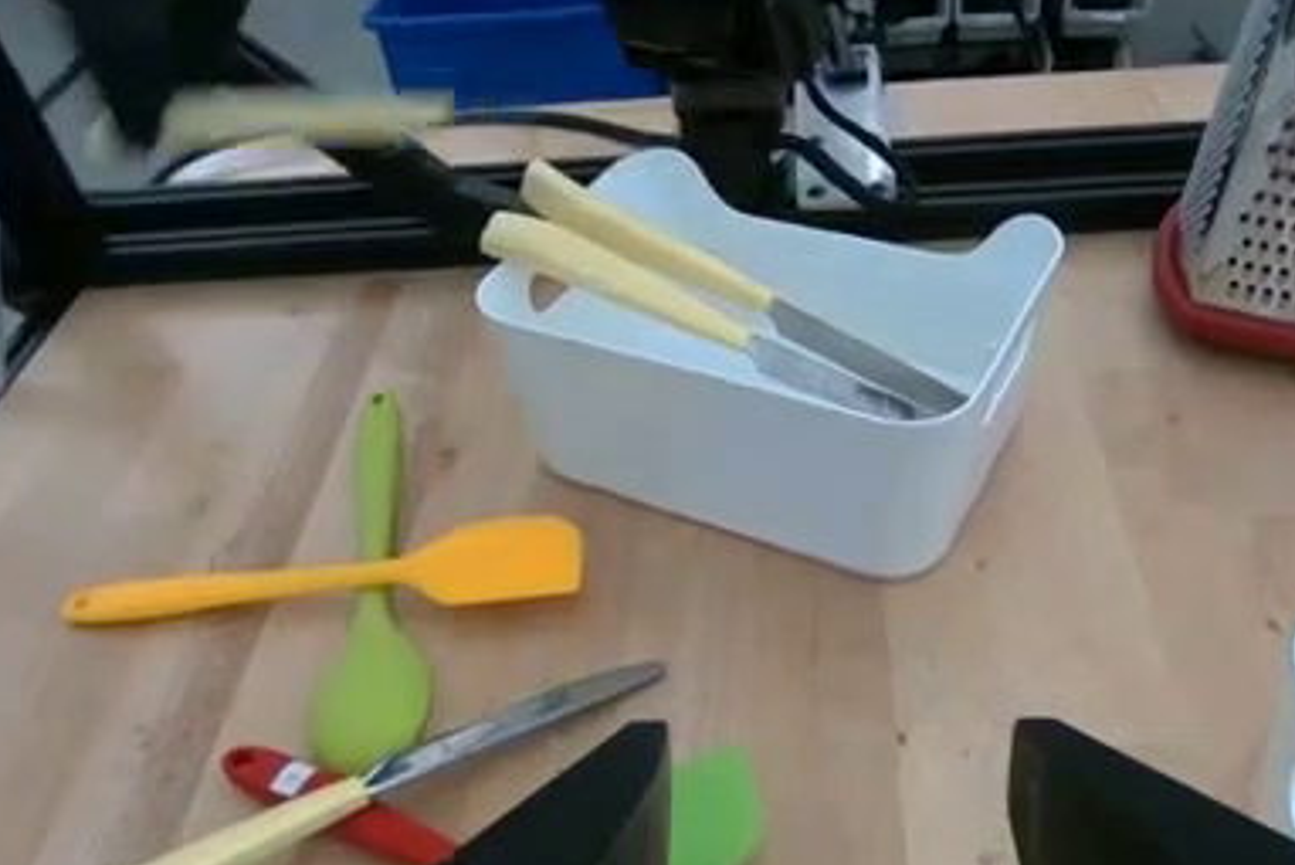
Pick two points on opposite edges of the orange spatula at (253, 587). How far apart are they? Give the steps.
Real size ≈ 20.5 cm
Endpoints: (64, 608), (580, 551)
Apparent size = sqrt((580 - 64)^2 + (608 - 551)^2) = 519 px
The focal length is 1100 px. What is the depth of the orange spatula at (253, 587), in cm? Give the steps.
Depth = focal length * real size / apparent size = 1100 * 20.5 / 519 = 43.4 cm
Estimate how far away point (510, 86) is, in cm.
195.4
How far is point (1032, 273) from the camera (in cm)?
41.1
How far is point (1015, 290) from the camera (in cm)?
41.9
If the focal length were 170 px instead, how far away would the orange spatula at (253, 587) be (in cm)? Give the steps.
Depth = focal length * real size / apparent size = 170 * 20.5 / 519 = 6.7 cm
